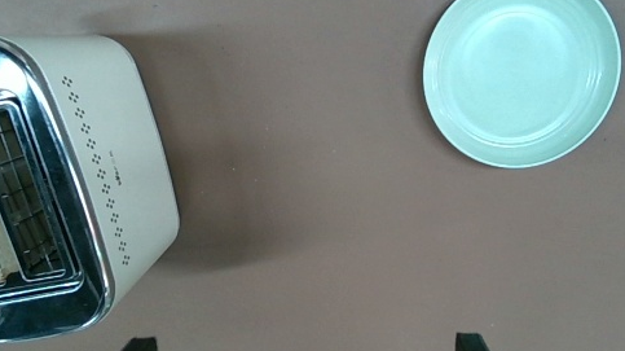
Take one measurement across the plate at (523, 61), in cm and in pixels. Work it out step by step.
True span: about 19.8 cm
Edges: (454, 1), (588, 135)
Span in the image = sqrt((588 - 454)^2 + (135 - 1)^2) = 190 px
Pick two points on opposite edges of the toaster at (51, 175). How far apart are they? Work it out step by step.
True span: about 25.0 cm
Edges: (51, 38), (51, 336)
Span in the image = 336 - 38 = 298 px
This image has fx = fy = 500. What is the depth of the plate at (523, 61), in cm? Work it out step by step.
Distance from the camera = focal length * true span / span in the image = 500 * 19.8 / 190 = 52.1 cm
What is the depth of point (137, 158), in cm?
48.6
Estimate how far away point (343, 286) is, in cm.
59.6
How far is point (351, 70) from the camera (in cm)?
53.5
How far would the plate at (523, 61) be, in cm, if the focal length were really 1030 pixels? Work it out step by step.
Distance from the camera = focal length * true span / span in the image = 1030 * 19.8 / 190 = 107.3 cm
